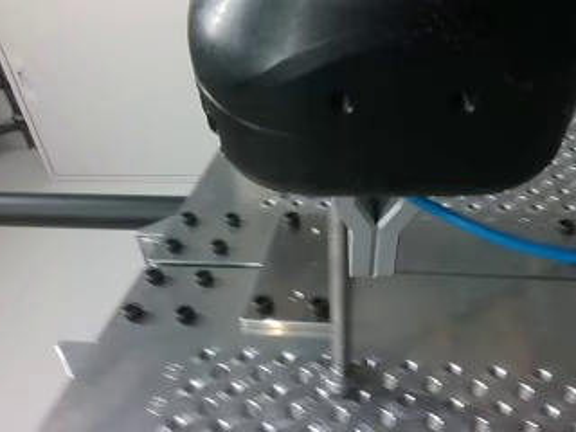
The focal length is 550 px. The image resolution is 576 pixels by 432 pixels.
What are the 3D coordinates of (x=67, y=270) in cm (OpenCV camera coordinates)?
(-57.5, 14.4, 148.2)

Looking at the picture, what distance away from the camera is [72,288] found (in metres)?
1.417

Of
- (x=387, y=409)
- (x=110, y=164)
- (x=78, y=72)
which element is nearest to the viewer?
(x=387, y=409)

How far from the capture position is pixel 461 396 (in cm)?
23.7

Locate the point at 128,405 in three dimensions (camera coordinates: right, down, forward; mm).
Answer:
(-72, 87, 255)

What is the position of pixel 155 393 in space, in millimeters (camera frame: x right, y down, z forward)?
(-61, 83, 259)

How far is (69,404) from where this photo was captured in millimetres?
260

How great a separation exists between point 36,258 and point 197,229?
133.9cm

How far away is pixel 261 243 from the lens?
347 millimetres

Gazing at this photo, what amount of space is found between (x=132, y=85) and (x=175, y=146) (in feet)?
0.709

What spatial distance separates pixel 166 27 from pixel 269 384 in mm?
1412

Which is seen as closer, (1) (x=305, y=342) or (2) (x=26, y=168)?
(1) (x=305, y=342)

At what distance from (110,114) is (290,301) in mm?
1549

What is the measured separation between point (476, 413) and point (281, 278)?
128 millimetres

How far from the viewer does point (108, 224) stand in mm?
461

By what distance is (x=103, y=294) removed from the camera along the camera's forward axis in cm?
138.5

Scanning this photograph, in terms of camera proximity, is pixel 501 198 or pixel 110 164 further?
pixel 110 164

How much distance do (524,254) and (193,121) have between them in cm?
145.3

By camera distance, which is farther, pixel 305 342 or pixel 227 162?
pixel 227 162

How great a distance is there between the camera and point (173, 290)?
12.57 inches

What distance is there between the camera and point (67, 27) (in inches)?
61.31

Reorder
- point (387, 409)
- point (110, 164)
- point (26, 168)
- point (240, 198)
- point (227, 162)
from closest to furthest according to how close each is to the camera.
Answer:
point (387, 409) < point (240, 198) < point (227, 162) < point (110, 164) < point (26, 168)

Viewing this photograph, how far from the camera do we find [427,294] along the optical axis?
0.960 ft
